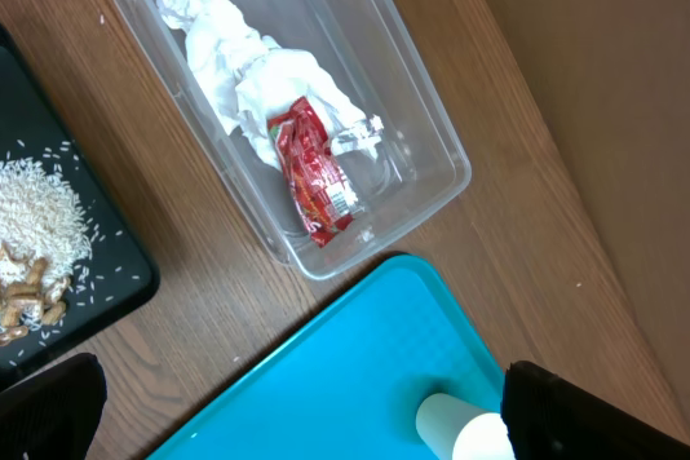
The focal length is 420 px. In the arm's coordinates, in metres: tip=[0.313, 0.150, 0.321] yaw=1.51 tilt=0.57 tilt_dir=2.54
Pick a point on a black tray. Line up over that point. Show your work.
Black tray: at (0, 118)
Going straight down, the gripper lands at: (197, 270)
Error right in the picture ≈ -0.168 m
Error up in the picture ≈ 0.133 m
Picture right, in the arm's axes = (cos(yaw), sin(yaw)) = (cos(1.51), sin(1.51)) = (0.061, 0.998)
Picture up, in the arm's axes = (-sin(yaw), cos(yaw)) = (-0.998, 0.061)
Move = error right * picture right + error up * picture up = -0.168 * (0.061, 0.998) + 0.133 * (-0.998, 0.061) = (-0.143, -0.160) m
Goal = tip + move = (0.313, 0.150) + (-0.143, -0.160) = (0.170, -0.010) m
Length of the move = sqrt((-0.143)^2 + (-0.160)^2) = 0.215 m
Lined up before the move (within 0.02 m)? 0.215 >= 0.02, so no
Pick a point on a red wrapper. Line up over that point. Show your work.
Red wrapper: at (324, 197)
Going straight down, the gripper lands at: (197, 270)
Error right in the picture ≈ 0.112 m
Error up in the picture ≈ 0.072 m
Picture right, in the arm's axes = (cos(yaw), sin(yaw)) = (cos(1.51), sin(1.51)) = (0.061, 0.998)
Picture up, in the arm's axes = (-sin(yaw), cos(yaw)) = (-0.998, 0.061)
Move = error right * picture right + error up * picture up = 0.112 * (0.061, 0.998) + 0.072 * (-0.998, 0.061) = (-0.065, 0.116) m
Goal = tip + move = (0.313, 0.150) + (-0.065, 0.116) = (0.248, 0.266) m
Length of the move = sqrt((-0.065)^2 + 0.116^2) = 0.133 m
Lined up before the move (within 0.02 m)? 0.133 >= 0.02, so no
